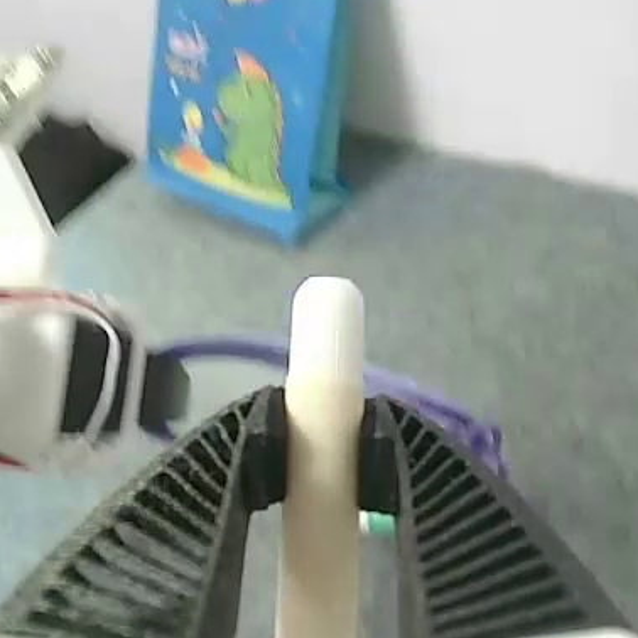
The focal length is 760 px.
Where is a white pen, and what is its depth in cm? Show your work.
Pixel: (326, 341)
Endpoints: (287, 485), (355, 487)
Size in pixels = √((355 - 287)² + (487 - 485)²) = 68 px
Physical size ≈ 1.1 cm
Depth = focal length × physical size / size in pixels = 760 × 1.1 / 68 = 12.3 cm
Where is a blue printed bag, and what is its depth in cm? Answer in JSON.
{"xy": [260, 56], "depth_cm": 61.9}
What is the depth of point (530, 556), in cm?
9.4
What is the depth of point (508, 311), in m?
0.555
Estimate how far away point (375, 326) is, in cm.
57.8
